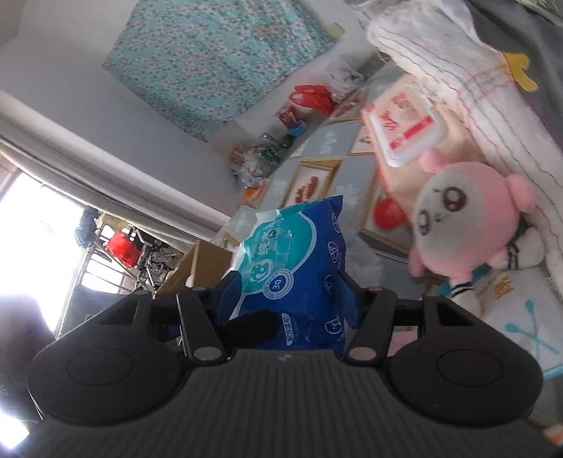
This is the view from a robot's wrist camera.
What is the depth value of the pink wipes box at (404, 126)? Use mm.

Estimated at 245 mm.

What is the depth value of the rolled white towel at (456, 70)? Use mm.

Estimated at 185 mm.

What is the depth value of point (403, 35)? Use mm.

Estimated at 269 mm.

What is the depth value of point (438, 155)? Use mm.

Estimated at 200 mm.

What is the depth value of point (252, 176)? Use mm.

Estimated at 1792 mm.

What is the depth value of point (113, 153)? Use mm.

Estimated at 1317 mm.

